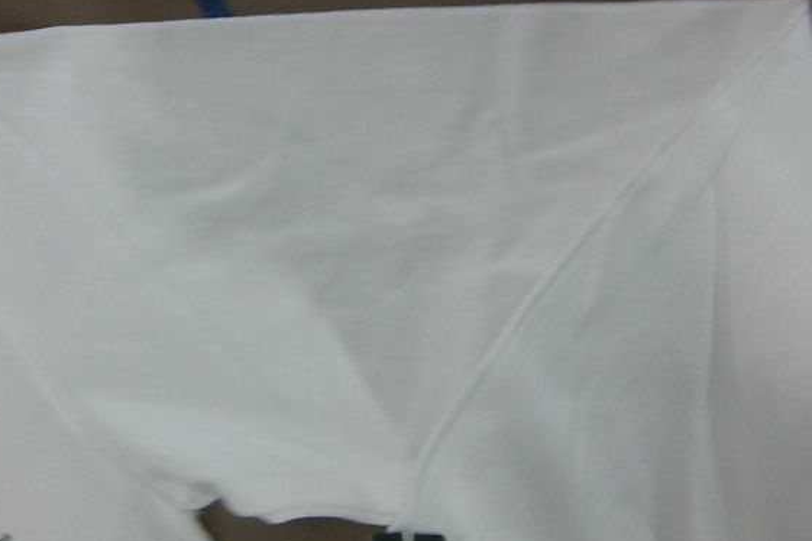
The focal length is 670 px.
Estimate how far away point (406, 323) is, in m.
0.251
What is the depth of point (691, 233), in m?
0.219
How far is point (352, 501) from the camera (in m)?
0.262
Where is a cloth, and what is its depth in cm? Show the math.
Location: (453, 272)
Edges: (350, 13), (350, 517)
Size in pixels = 517 - 13 = 504 px
Actual size ~ 19.1 cm
Depth = focal length * actual size / size in pixels = 670 * 19.1 / 504 = 25.4 cm
